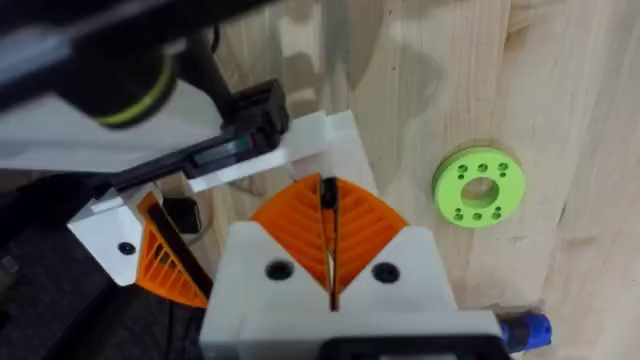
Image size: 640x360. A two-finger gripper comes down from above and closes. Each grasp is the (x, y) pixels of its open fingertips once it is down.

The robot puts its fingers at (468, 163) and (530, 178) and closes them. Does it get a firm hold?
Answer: No

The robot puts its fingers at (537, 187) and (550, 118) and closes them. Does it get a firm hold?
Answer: No

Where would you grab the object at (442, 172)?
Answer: [[470, 187], [531, 153]]

